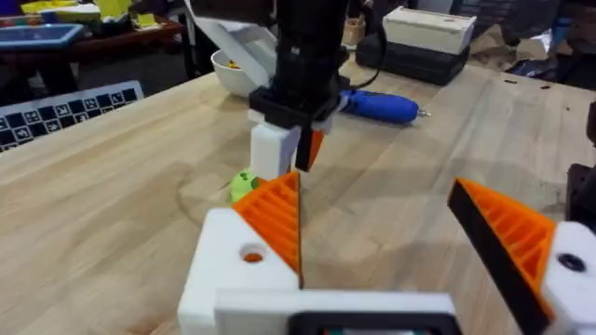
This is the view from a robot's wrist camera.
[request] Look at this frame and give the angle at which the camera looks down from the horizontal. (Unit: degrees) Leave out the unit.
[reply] 36
